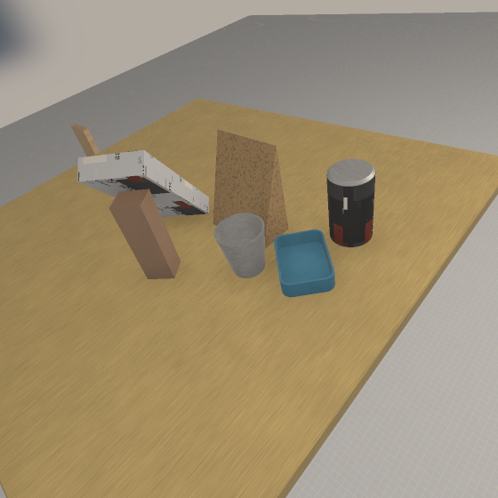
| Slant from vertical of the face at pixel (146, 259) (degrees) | 0 degrees |
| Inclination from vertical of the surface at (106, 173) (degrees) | 48 degrees |
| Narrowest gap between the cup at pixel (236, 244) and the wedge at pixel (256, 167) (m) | 0.014 meters |
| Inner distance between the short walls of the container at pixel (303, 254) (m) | 0.101 meters |
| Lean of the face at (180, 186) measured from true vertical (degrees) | 0 degrees |
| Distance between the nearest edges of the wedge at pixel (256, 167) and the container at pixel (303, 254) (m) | 0.020 meters |
